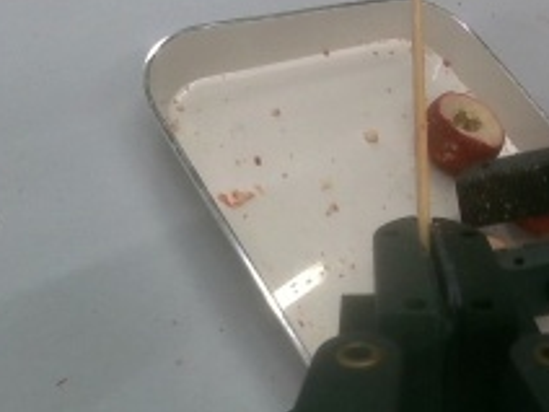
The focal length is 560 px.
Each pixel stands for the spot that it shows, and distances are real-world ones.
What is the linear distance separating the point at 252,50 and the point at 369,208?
0.07 metres

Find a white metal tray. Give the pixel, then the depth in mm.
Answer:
(213, 37), 201 mm

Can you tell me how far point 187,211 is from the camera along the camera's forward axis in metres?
0.18

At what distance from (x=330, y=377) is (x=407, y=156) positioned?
15.5 centimetres

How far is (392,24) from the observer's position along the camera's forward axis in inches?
9.58

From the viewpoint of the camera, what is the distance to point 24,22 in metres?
0.20

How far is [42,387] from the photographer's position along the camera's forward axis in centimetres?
14.3

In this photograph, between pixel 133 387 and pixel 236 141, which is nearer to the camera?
pixel 133 387

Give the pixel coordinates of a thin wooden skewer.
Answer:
(420, 91)

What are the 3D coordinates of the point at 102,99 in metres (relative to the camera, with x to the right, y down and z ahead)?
(-0.054, -0.034, 0.194)

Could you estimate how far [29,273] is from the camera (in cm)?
15.7

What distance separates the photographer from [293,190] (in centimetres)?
18.9

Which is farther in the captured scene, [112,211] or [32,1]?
[32,1]

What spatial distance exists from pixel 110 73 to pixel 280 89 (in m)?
0.06

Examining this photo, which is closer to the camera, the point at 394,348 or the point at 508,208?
the point at 394,348

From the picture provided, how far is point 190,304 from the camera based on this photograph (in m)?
0.16

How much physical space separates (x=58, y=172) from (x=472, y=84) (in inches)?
6.73

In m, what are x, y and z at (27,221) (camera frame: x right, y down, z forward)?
(-0.066, 0.005, 0.165)

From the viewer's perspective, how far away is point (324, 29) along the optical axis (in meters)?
0.23
